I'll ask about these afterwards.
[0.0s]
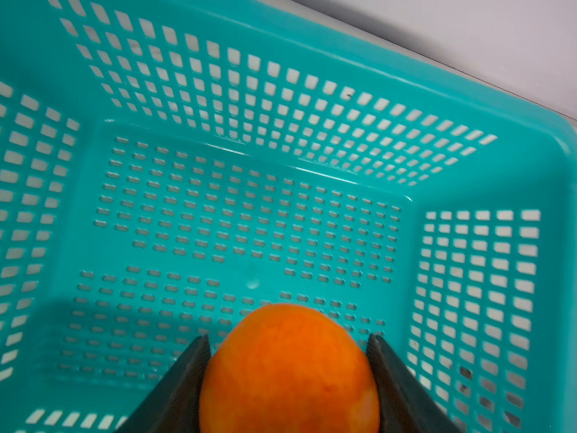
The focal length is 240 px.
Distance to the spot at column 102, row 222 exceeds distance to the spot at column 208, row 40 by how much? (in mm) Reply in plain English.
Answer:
The spot at column 102, row 222 sits 64 mm further back.
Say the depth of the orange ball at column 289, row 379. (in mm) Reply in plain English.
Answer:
Close to 70 mm.
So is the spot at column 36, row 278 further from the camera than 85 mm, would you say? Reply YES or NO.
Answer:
YES
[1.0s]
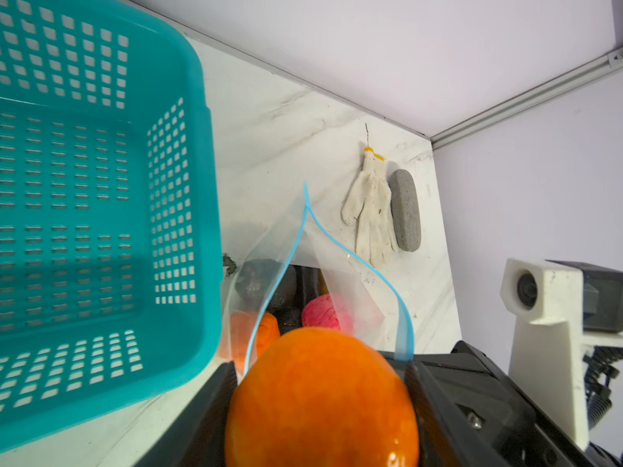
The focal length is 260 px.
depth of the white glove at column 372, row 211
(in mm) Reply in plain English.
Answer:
It's roughly 490 mm from the lens.
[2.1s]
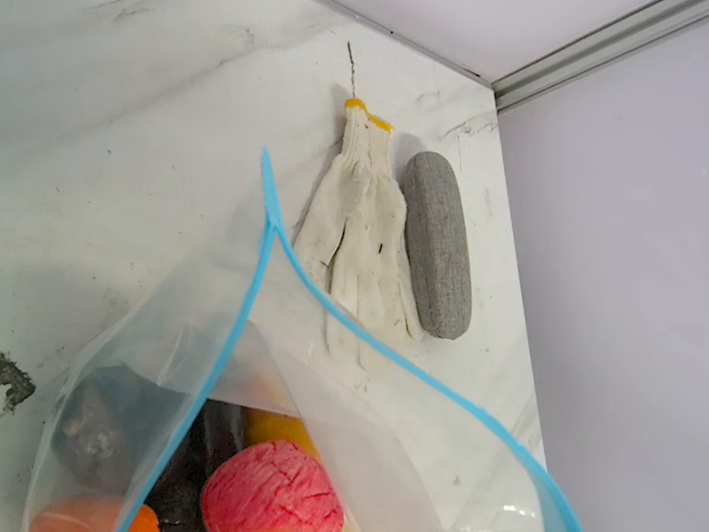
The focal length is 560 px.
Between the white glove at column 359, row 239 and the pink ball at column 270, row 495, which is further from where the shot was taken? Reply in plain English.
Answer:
Farther: the white glove
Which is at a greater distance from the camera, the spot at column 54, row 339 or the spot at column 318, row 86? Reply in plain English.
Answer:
The spot at column 318, row 86 is further away.
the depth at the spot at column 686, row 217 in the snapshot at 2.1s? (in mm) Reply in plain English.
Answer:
Roughly 659 mm from the viewpoint.
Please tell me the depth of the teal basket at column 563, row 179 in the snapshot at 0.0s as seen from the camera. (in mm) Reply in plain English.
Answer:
Its depth is about 145 mm.
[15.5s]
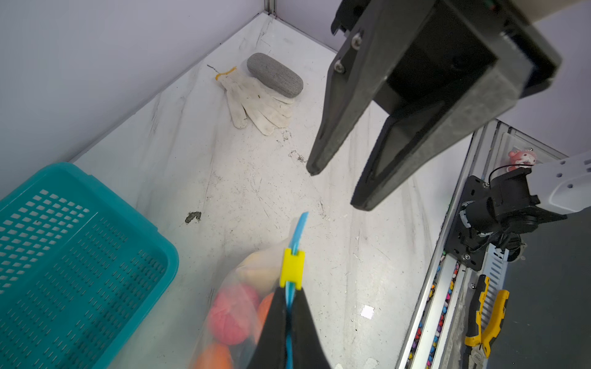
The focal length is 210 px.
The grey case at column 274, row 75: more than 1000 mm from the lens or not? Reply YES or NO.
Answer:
NO
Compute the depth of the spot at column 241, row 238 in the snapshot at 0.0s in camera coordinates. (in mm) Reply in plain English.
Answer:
206 mm.
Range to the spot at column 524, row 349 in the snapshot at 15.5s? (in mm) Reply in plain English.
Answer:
The spot at column 524, row 349 in the snapshot at 15.5s sits about 363 mm away.
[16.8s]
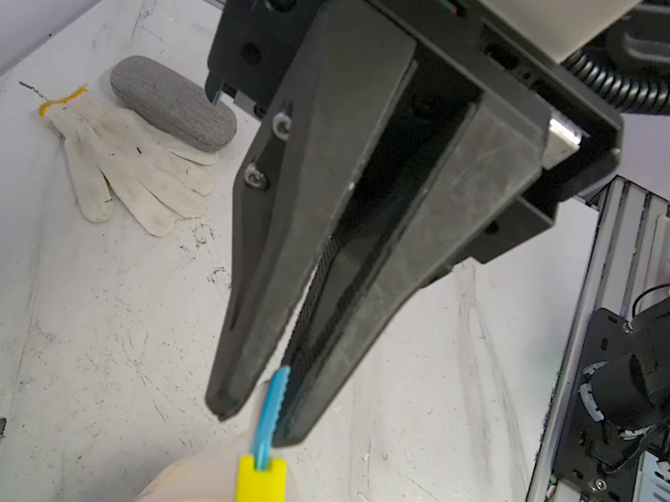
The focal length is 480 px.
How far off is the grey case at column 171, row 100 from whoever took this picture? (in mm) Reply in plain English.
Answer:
544 mm.
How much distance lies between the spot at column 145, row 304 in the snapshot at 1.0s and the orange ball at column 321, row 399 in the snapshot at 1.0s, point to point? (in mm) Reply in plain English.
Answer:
Roughly 254 mm in a straight line.
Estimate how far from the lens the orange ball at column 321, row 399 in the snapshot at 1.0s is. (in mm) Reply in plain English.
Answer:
About 73 mm from the camera.
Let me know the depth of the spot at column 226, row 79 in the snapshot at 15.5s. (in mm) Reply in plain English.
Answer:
That's 528 mm.
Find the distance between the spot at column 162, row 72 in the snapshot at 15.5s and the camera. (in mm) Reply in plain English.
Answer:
The depth is 518 mm.
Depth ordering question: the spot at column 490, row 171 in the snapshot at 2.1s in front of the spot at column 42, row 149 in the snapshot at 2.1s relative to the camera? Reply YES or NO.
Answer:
NO
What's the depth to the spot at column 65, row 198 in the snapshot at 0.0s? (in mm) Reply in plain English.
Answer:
177 mm, roughly.
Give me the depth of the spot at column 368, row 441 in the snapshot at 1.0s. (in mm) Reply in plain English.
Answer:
About 68 mm from the camera.
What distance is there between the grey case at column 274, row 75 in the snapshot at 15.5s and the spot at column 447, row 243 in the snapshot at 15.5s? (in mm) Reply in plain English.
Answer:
It's about 524 mm.
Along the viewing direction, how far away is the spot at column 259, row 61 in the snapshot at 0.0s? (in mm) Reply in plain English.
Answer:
Roughly 128 mm.
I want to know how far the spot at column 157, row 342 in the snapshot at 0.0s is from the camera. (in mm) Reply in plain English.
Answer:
190 mm or so.
